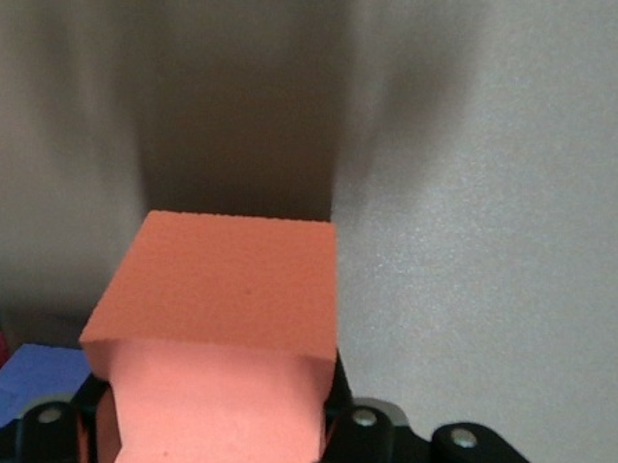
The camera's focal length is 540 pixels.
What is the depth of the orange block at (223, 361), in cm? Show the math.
Real size ≈ 5.5 cm
Endpoints: (89, 361), (334, 361)
Size in pixels = 334 - 89 = 245 px
Distance = focal length × real size / size in pixels = 540 × 5.5 / 245 = 12.1 cm
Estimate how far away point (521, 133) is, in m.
0.156
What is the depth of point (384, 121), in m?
0.163
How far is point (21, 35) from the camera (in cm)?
17.4
